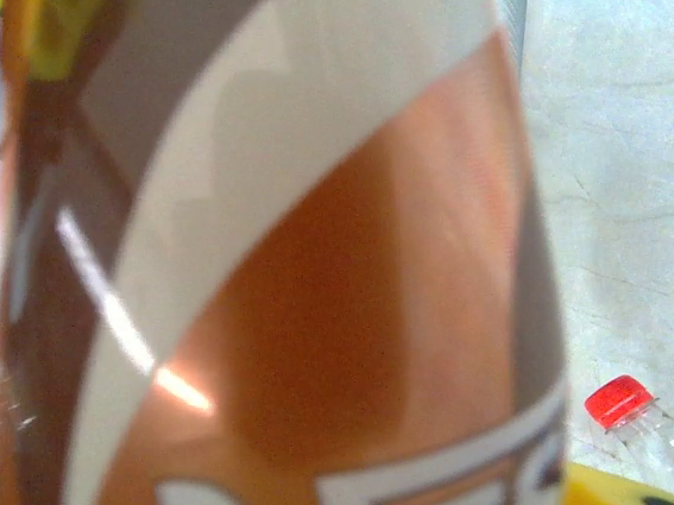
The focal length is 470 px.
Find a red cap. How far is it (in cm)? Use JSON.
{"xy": [621, 402], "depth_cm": 24.2}
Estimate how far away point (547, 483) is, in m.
0.067
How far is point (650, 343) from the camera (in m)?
0.288
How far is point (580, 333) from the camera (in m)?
0.307
